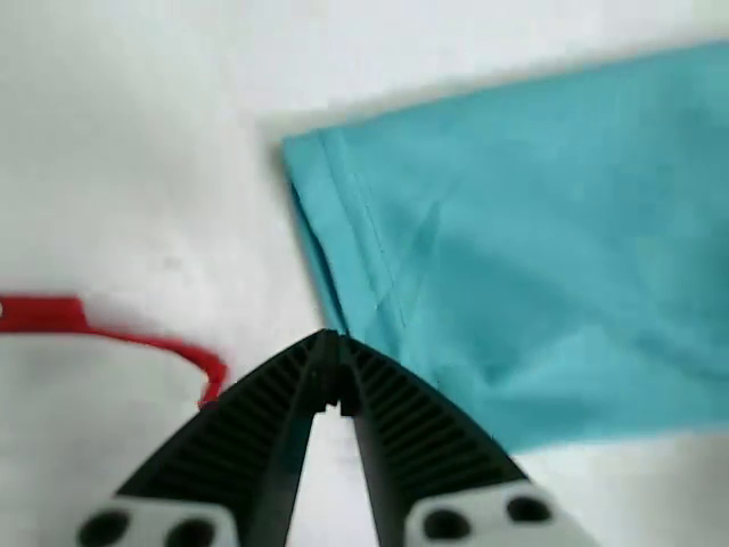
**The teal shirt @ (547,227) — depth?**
About 17.7 cm.

